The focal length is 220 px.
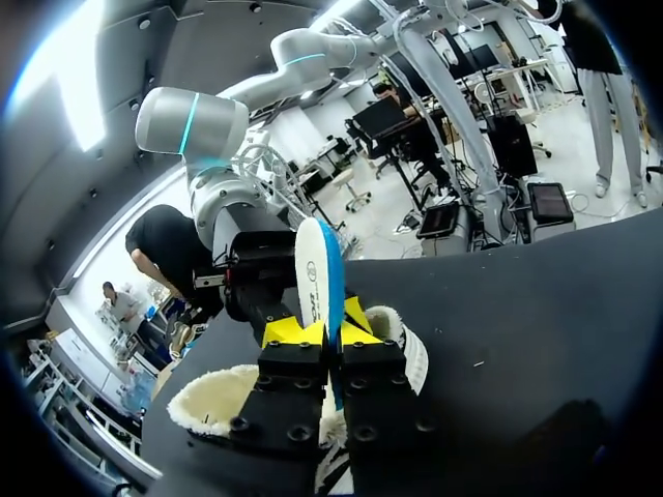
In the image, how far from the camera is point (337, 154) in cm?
535.1

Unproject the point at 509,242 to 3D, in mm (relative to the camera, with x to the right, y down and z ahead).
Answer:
(833, -3, 794)

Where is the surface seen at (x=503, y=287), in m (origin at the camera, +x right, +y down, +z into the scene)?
(0.153, 0.040, 0.151)

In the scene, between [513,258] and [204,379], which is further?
[513,258]

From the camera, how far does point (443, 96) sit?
0.580 meters

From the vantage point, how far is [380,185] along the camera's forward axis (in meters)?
3.047

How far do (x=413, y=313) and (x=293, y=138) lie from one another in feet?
18.882

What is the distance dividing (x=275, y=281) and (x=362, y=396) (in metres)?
0.122

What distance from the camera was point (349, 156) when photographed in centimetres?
540.2

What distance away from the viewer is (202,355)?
40.4cm

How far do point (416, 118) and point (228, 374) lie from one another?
5.363 feet

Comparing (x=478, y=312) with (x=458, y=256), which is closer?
(x=478, y=312)

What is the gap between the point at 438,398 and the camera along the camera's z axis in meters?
0.118

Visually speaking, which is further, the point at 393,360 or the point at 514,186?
the point at 514,186

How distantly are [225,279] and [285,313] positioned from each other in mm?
59

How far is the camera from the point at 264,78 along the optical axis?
397mm

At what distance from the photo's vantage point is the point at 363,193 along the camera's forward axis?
3.223 meters
